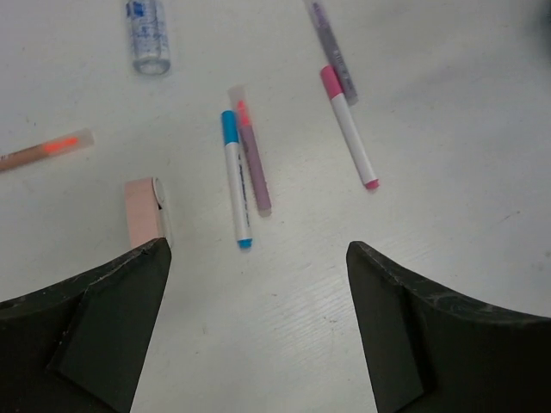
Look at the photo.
Do we move right or left to line up with the lilac pen at pixel column 236, row 94?
Left

Moving forward 14 cm along where it's aimed, does the hand stay short of the red cap at pixel column 333, row 88?
Yes

How far forward is the lilac pen at pixel column 236, row 94, measured from the fingertips along where the gripper points?
Around 19.8 cm

